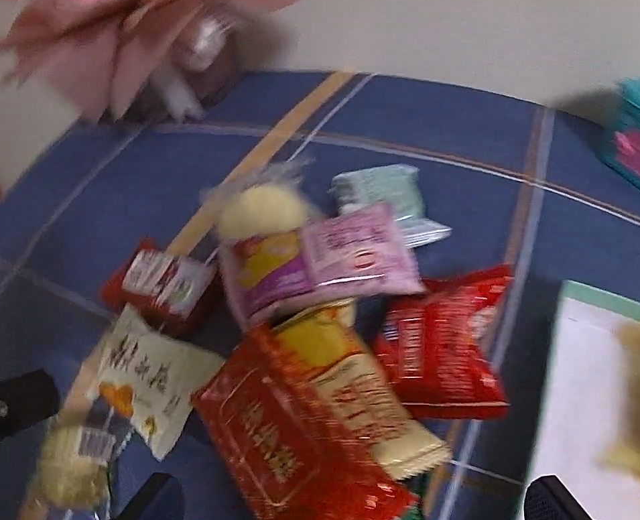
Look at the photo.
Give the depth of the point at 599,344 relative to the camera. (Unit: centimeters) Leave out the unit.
19.4
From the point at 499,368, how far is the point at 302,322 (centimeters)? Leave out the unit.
10.7
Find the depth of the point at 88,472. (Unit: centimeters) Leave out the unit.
17.4
